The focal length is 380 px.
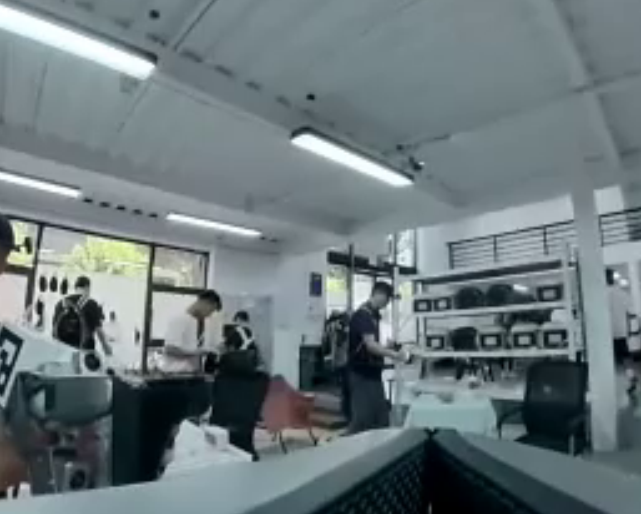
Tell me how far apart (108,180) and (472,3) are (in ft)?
14.446

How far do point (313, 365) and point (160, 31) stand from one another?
5.555m

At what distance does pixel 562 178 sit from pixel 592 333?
68.05 inches

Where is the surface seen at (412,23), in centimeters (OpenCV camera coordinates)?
(46.4, -134.8, 189.4)

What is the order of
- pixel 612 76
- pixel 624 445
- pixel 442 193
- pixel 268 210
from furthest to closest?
1. pixel 268 210
2. pixel 442 193
3. pixel 624 445
4. pixel 612 76

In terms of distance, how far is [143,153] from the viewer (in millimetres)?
3800

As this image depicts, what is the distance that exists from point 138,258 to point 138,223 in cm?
53.2

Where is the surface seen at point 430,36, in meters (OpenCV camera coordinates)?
(0.592, -1.330, 1.966)

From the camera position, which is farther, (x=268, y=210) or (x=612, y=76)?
(x=268, y=210)

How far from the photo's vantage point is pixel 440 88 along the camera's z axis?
245.2cm

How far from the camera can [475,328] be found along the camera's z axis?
12.227 feet

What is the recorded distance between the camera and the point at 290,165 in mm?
3966

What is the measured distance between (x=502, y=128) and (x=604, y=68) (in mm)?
1047

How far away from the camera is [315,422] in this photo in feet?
15.514

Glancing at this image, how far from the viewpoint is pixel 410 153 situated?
11.426ft

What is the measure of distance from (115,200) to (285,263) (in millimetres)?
2841

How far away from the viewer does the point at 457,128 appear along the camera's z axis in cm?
296.4

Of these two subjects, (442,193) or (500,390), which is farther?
(442,193)

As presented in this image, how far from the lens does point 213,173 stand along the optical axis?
4239 millimetres

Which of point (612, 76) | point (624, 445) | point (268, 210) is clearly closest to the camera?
point (612, 76)

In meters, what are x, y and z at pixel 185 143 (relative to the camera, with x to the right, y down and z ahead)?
(-1.309, -1.052, 3.573)

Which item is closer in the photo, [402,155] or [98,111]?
[98,111]

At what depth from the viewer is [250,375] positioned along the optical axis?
7.956 ft
